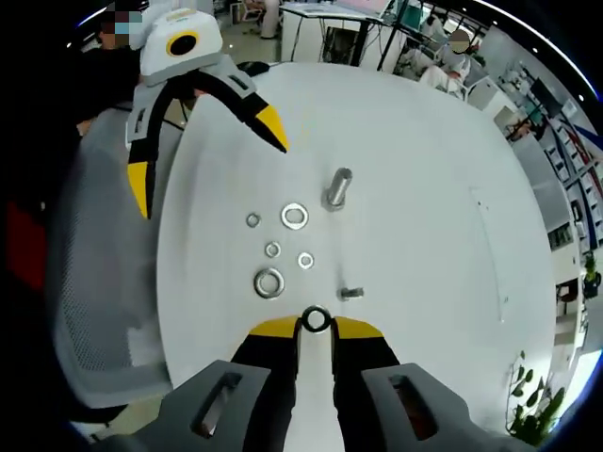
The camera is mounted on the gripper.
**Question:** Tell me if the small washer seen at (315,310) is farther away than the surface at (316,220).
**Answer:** No.

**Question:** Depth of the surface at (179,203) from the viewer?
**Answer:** I'd estimate 244 mm.

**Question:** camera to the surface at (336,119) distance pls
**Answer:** It's 329 mm away.

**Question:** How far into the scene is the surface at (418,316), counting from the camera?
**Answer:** About 223 mm from the camera.

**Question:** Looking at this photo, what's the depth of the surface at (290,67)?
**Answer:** Depth: 401 mm.

